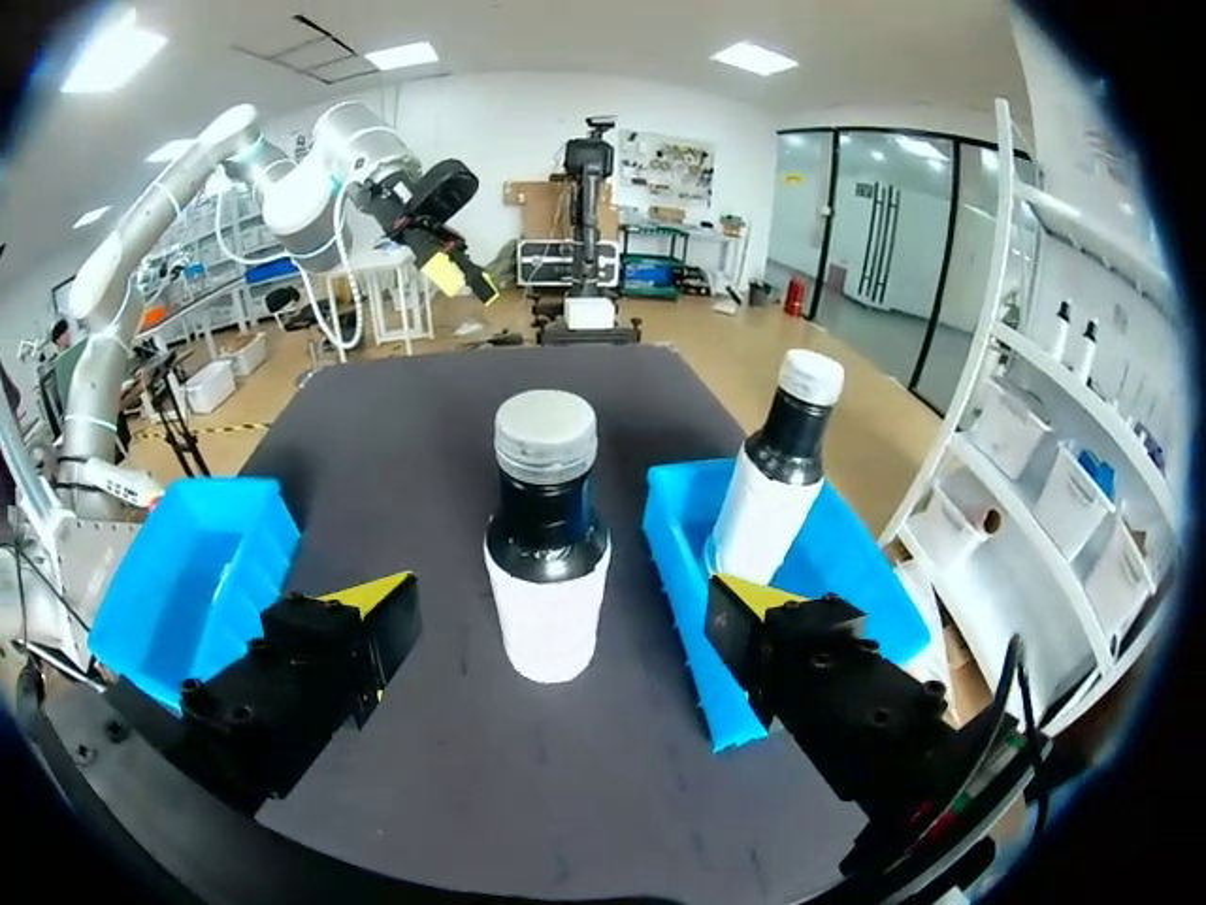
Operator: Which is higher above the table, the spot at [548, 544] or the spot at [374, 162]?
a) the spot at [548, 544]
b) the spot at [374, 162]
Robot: b) the spot at [374, 162]
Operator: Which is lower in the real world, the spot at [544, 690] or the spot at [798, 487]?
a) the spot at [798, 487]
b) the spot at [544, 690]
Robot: b) the spot at [544, 690]
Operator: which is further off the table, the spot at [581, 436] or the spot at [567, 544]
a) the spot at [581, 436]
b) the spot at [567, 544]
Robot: a) the spot at [581, 436]
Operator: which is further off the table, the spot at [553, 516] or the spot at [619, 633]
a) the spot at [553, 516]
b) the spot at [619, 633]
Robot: a) the spot at [553, 516]
